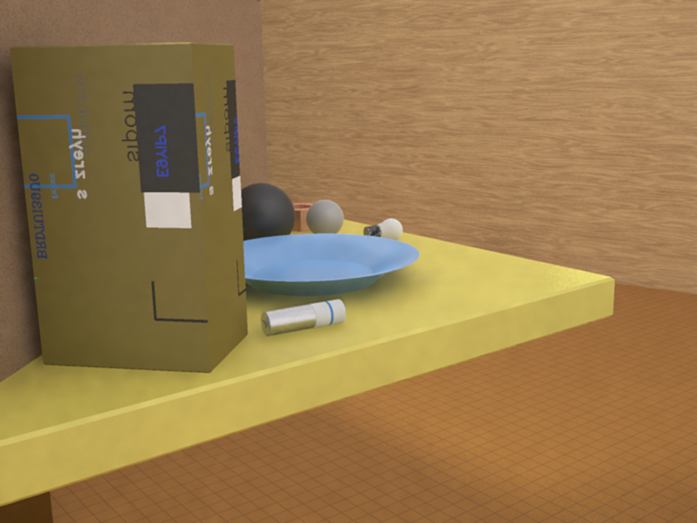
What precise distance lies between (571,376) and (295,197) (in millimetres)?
2597

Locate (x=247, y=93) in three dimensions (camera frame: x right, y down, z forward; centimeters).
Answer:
(-10.3, -17.2, 88.1)

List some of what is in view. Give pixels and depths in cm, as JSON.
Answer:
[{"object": "bulb", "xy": [385, 229], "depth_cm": 74.3}, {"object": "box", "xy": [133, 203], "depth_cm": 42.9}]

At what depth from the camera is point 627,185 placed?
3917 mm

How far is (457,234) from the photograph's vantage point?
4505 millimetres

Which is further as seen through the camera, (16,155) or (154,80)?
(16,155)

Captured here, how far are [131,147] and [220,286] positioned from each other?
8.6 cm

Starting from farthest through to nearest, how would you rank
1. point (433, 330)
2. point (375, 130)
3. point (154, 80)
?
point (375, 130)
point (433, 330)
point (154, 80)

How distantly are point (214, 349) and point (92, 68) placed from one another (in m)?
0.153

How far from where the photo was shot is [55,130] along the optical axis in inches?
16.84

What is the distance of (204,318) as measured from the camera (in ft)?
1.429

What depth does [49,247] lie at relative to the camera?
17.45 inches

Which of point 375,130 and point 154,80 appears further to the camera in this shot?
point 375,130

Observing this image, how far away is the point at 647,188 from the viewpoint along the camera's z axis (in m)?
3.865

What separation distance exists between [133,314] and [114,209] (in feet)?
0.181

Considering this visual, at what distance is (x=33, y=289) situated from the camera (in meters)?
0.466

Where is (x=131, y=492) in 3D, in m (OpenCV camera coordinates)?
(-0.543, 0.579, 2.152)

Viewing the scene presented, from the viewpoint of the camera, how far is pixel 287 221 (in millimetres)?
714
